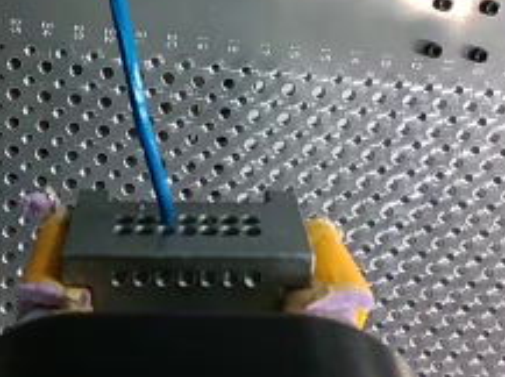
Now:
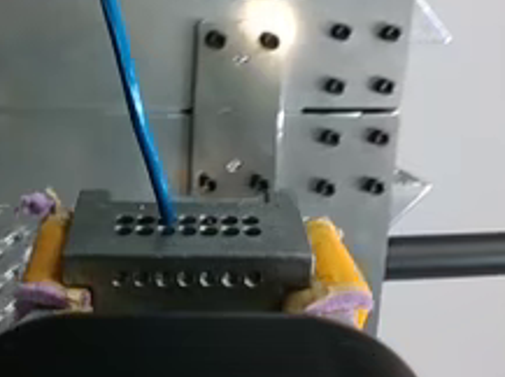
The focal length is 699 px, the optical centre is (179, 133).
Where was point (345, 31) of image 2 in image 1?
out of view
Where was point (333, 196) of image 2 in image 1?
out of view
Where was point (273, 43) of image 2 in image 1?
out of view
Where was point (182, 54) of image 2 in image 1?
out of view
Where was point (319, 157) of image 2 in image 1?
out of view
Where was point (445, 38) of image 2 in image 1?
out of view
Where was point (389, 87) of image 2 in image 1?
out of view
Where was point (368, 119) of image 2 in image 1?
out of view
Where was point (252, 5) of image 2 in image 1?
out of view
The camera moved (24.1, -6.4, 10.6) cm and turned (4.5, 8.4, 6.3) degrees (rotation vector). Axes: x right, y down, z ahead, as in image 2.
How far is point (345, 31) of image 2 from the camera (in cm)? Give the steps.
Match in image 1: out of view, so can't triangulate
Estimated depth ≈ 39.0 cm
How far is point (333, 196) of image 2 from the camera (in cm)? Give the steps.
Match in image 1: out of view, so can't triangulate
Estimated depth ≈ 41.2 cm
